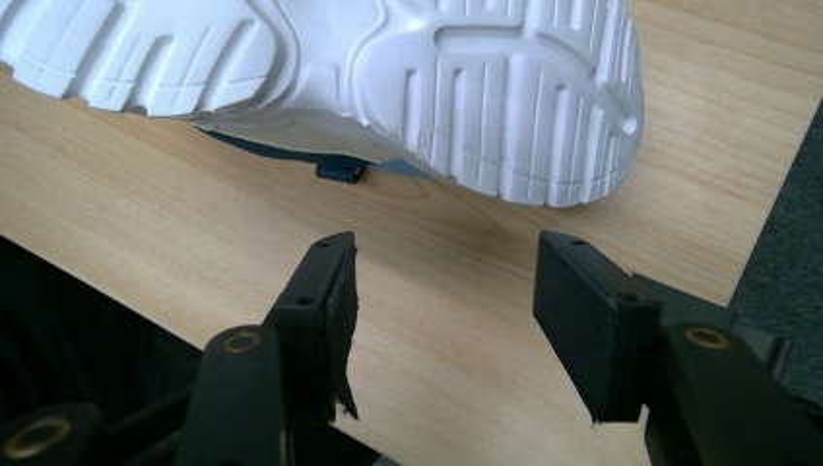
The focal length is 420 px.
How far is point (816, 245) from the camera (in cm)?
75.1
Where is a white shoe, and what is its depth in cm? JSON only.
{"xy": [484, 90], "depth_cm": 13.5}
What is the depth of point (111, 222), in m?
0.228
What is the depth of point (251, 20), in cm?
11.6
